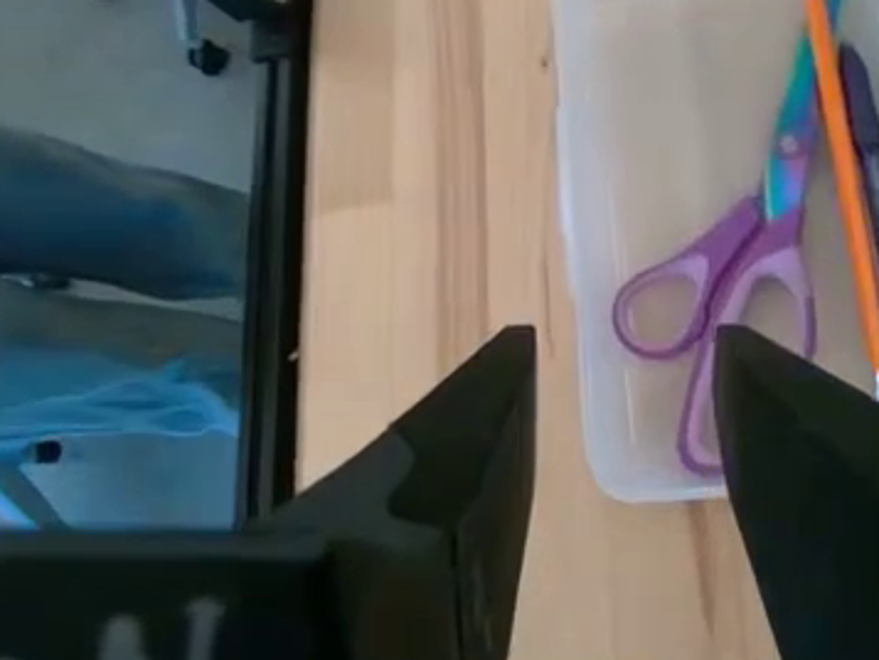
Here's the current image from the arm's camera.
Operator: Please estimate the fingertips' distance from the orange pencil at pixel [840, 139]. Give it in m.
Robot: 0.206 m
